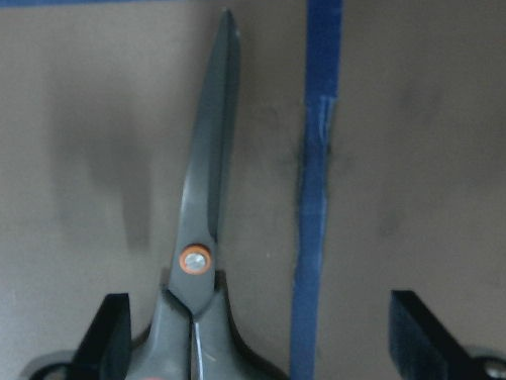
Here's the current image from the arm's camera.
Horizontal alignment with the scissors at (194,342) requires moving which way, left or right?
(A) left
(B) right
(A)
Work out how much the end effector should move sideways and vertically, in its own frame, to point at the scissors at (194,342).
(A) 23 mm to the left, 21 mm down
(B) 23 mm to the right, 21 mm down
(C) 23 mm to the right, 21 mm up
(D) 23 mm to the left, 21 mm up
(A)
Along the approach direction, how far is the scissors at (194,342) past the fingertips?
15 mm
